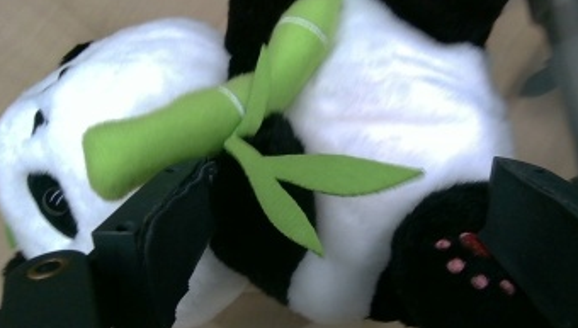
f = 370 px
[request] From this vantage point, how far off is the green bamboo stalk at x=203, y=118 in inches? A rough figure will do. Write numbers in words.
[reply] Four inches
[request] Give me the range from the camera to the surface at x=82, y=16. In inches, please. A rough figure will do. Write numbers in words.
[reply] Eleven inches
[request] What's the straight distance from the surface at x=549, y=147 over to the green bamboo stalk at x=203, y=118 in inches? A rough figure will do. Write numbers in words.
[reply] Nine inches
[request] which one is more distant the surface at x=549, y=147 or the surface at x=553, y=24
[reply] The surface at x=549, y=147
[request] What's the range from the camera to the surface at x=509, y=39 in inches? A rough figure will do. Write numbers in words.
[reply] Nine inches
